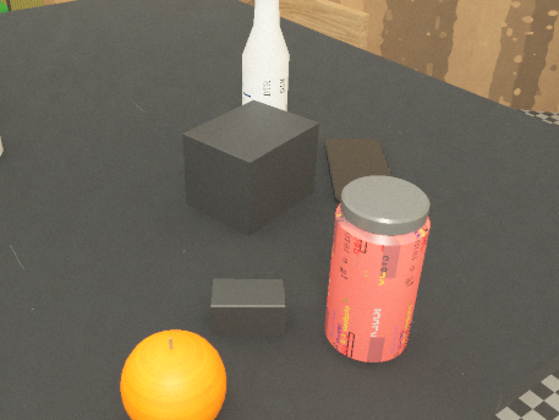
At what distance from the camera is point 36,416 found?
48.1 centimetres

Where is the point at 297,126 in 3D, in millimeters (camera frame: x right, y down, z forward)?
(21, -96, 707)

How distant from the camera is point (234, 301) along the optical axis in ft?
1.799

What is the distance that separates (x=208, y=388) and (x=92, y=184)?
1.338ft

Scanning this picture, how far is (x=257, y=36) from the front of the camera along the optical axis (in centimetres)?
75.3

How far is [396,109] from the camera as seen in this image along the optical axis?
0.983 metres

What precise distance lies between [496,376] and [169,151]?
1.652ft

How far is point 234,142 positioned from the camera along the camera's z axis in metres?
0.670

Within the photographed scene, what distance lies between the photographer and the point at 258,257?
2.165 feet

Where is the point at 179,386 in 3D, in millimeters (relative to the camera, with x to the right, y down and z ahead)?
(-71, 123, 433)

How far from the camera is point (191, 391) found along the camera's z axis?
1.429ft

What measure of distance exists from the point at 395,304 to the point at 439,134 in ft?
1.548

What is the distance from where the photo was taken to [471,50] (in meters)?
2.758

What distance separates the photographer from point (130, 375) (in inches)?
17.50

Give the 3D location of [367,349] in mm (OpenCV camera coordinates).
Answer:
(73, 116, 532)

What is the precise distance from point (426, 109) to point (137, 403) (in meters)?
0.706

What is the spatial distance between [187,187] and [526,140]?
0.501 meters
